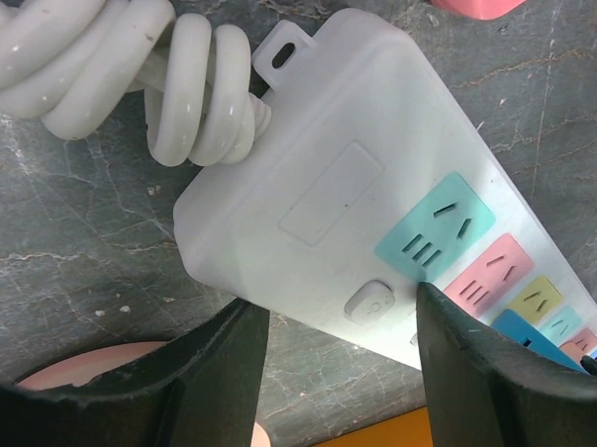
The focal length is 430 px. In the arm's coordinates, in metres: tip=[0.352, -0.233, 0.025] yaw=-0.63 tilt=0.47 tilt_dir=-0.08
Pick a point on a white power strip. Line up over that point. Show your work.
White power strip: pixel (368, 203)
Spot straight below the gripper: (339, 292)
Offset right in the picture ≈ 0.003 m
Offset up in the picture ≈ 0.043 m
Picture right, in the arm's axes = (cos(yaw), sin(yaw)) = (cos(-0.63), sin(-0.63)) = (0.808, -0.589)
Picture up, in the arm's axes = (-sin(yaw), cos(yaw)) = (0.589, 0.808)
Move = offset right × picture right + offset up × picture up = 0.003 × (0.808, -0.589) + 0.043 × (0.589, 0.808) = (0.028, 0.033) m
Target = tip + move = (0.352, -0.233) + (0.028, 0.033) = (0.380, -0.200) m
Distance to move = √(0.028² + 0.033²) = 0.043 m
Lined up before the move (within 0.02 m)? 0.043 ≥ 0.02, so no
